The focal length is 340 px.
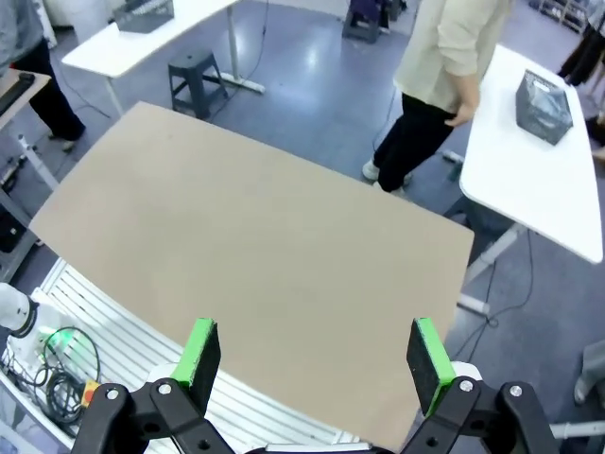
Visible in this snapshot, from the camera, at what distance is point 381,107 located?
2.430 metres

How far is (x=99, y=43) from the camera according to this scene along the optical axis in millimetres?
1357

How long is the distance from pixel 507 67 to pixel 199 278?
64.27 inches

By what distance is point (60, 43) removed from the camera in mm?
2905

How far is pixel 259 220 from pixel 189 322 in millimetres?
303

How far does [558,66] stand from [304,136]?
12.662ft

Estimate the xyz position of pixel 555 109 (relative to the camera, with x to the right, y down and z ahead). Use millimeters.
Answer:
(996, -492, 1036)

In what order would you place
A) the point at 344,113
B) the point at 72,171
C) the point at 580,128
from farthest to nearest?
the point at 344,113 → the point at 580,128 → the point at 72,171

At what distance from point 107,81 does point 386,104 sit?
6.361 feet

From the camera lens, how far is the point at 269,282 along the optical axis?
2.563ft

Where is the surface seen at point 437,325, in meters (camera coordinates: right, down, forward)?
(0.309, 0.214, 0.739)

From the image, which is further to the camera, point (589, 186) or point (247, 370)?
point (589, 186)

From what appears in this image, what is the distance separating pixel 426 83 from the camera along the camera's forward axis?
1098mm

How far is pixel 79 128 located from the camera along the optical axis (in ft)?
6.926

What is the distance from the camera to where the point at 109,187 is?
905 mm

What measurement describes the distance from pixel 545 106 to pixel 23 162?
335.5 centimetres

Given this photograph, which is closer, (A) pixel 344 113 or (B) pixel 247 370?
(B) pixel 247 370

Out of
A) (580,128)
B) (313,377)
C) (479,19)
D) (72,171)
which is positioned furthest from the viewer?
(580,128)

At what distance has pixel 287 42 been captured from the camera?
287.3 cm

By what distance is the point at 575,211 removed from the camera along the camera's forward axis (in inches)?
36.53

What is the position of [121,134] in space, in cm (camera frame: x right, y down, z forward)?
(-61.6, -33.3, 101.5)

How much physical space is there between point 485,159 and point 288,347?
85.2 cm

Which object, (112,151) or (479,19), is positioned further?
(112,151)
